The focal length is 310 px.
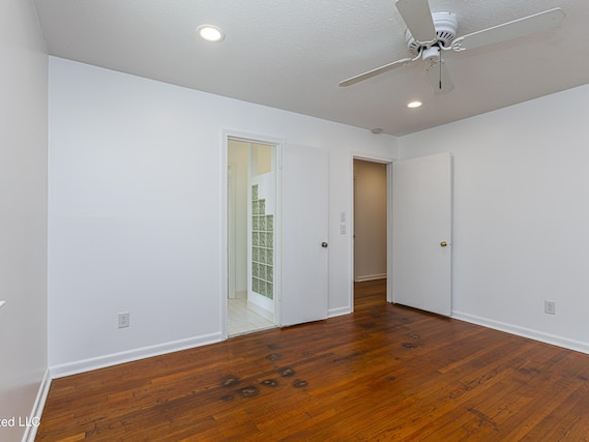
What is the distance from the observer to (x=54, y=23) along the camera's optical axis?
1909 mm

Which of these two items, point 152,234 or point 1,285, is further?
point 152,234

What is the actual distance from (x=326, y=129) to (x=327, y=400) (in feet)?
9.88

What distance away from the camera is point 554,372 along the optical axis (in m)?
2.57

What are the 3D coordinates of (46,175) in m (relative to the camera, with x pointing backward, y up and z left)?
(-2.22, 0.34, 1.87)

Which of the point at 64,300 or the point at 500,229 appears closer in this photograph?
the point at 64,300

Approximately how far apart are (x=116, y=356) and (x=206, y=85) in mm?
2538

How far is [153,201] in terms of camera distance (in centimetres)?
270

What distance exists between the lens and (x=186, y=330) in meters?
2.87

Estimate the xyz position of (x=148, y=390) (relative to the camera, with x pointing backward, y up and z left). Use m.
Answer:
(-2.15, -1.22, 1.05)

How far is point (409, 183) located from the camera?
4366 millimetres

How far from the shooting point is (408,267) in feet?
14.4

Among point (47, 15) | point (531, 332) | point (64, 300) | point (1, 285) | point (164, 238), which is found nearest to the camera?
point (1, 285)

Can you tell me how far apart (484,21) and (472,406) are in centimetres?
248

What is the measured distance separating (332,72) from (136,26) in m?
1.54

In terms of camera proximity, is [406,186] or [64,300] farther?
[406,186]

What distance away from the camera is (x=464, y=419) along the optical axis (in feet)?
6.32

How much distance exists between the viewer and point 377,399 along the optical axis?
6.98 ft

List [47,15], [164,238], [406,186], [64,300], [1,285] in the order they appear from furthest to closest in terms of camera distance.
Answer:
[406,186]
[164,238]
[64,300]
[47,15]
[1,285]

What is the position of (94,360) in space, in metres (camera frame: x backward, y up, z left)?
(-2.42, -1.14, 1.63)

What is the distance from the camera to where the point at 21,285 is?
1.54 m

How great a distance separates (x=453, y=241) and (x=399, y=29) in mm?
2803

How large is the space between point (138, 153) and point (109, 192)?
41 cm
